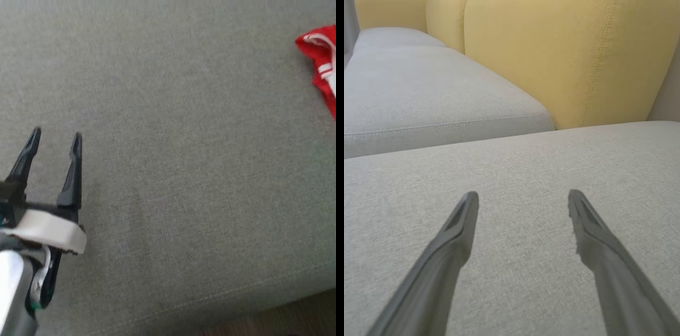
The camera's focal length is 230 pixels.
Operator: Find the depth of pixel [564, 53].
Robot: 24.6 inches
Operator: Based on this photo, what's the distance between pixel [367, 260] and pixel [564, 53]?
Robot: 25.5 inches
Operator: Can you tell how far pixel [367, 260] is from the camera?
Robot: 6.8 inches
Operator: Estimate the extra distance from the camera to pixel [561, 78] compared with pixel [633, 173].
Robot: 14.1 inches
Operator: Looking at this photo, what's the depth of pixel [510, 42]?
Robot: 34.8 inches
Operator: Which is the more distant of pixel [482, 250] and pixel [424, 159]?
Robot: Pixel [424, 159]
